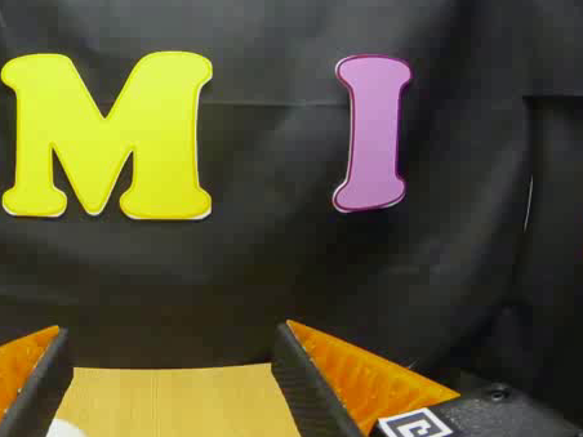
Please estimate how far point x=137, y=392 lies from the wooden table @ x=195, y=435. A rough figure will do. Roughly 0.14 m in a straight line.
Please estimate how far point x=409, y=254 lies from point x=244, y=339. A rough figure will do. Roughly 0.34 m in a straight line.
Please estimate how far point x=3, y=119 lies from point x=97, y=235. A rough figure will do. Roughly 0.25 m in a straight line.
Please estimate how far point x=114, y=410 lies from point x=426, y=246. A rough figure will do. Roughly 0.61 m in a straight line.
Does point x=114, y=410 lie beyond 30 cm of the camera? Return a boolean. true
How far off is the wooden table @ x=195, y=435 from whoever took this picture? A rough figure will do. 0.49 m or so.
